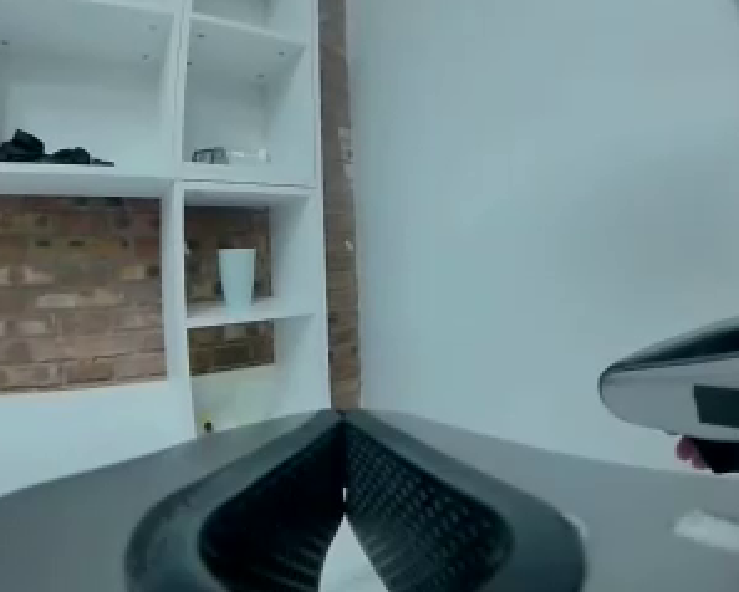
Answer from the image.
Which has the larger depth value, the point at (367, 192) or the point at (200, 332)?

the point at (367, 192)

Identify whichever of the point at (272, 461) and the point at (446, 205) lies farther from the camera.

the point at (446, 205)

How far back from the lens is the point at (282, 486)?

about 0.084 metres

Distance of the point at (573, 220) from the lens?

about 0.689 metres

